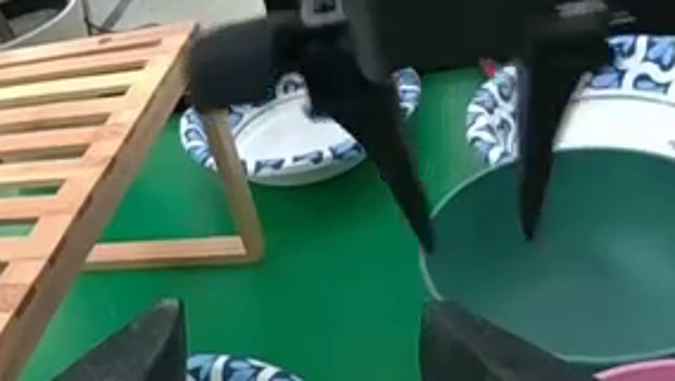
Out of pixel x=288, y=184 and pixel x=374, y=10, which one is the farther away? pixel x=288, y=184
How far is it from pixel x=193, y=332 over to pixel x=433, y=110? 27.1 centimeters
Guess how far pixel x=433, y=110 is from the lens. 62.3 centimeters
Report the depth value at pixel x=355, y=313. 45.7 centimeters
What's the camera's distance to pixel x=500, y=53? 21.7 centimeters
